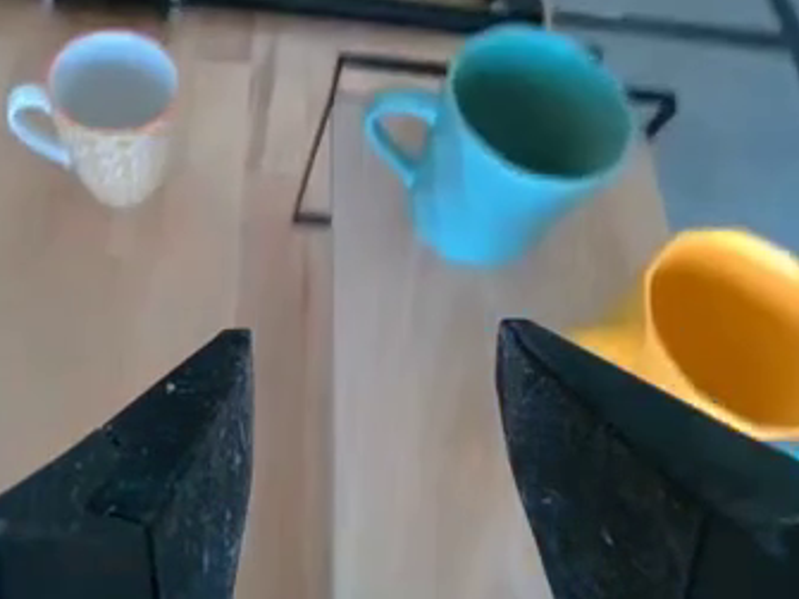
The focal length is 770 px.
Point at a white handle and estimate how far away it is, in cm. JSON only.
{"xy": [25, 99], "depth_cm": 49.0}
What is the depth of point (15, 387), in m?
0.494
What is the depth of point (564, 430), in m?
0.084
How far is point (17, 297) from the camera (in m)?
0.523
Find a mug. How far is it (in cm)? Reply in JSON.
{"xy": [106, 101], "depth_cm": 50.8}
